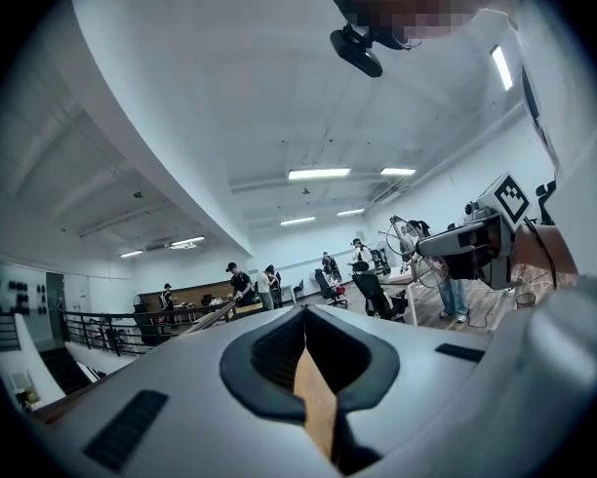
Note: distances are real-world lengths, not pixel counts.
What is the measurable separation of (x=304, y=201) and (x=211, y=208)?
375.6 centimetres

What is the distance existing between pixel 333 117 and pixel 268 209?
11.569 feet

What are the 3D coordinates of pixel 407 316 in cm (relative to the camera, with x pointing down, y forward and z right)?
(139.5, 209.6, 192.9)

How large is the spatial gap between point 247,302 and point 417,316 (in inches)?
137.49

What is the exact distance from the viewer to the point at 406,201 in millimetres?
4794

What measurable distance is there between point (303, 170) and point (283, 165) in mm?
1130

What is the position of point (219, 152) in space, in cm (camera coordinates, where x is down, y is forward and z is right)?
(-168.2, 243.8, -153.9)

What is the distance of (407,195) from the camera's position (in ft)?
15.437

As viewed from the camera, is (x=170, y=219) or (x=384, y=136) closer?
(x=384, y=136)

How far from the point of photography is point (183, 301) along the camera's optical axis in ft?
15.317

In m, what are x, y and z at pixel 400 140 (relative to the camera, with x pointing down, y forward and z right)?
(-2.582, 2.969, 2.679)

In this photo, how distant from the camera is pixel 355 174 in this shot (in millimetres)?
4063

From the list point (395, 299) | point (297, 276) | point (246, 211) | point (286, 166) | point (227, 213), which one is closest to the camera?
point (395, 299)

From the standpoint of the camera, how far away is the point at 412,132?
265.1 cm

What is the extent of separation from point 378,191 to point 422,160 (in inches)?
81.23

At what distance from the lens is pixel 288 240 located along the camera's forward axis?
5956 mm

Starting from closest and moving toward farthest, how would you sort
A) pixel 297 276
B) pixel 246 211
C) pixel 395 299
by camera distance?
pixel 395 299, pixel 246 211, pixel 297 276

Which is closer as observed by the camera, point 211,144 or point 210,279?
point 211,144

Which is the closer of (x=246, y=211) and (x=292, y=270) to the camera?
(x=246, y=211)

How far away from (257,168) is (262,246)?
3.281 m

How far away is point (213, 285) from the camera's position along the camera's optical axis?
5.110m

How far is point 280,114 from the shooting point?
2.025m

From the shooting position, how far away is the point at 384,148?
325.2cm
